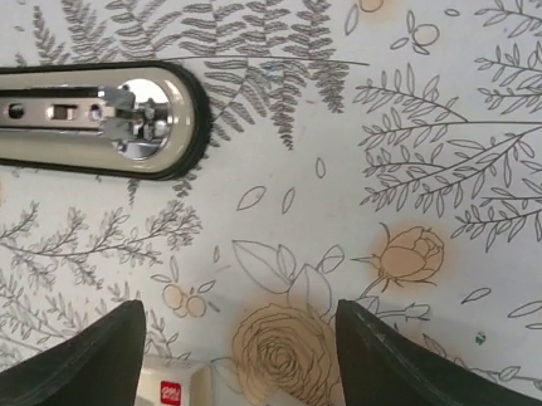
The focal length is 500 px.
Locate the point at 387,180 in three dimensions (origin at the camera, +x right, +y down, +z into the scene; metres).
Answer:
(0.035, -0.007, 0.154)

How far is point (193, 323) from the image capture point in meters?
0.181

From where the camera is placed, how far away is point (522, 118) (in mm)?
140

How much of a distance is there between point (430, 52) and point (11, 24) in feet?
0.557

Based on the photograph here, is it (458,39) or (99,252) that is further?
(99,252)

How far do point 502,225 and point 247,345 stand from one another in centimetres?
9.1

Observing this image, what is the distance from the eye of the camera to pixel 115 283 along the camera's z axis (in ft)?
0.635

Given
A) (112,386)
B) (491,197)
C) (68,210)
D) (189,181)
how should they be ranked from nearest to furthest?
1. (112,386)
2. (491,197)
3. (189,181)
4. (68,210)

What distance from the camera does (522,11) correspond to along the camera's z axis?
0.140 m

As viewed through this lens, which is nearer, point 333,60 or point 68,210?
point 333,60

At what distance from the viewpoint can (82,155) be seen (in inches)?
7.39

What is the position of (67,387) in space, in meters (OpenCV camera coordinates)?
(-0.035, 0.032, 0.081)

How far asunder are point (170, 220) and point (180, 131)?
34mm

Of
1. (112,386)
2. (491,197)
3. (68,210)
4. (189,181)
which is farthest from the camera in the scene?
(68,210)

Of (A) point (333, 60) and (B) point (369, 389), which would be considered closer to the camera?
(B) point (369, 389)

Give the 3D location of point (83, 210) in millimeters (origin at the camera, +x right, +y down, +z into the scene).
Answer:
(-77, 3, 198)

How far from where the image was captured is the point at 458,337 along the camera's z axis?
0.483 ft

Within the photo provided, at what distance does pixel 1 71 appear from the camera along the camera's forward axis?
0.210 metres

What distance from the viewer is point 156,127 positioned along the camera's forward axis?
0.173 meters

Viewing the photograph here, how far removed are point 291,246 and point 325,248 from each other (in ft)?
0.038

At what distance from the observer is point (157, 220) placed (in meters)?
0.185

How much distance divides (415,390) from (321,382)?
8.8 centimetres

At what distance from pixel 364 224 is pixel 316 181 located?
2.1 cm
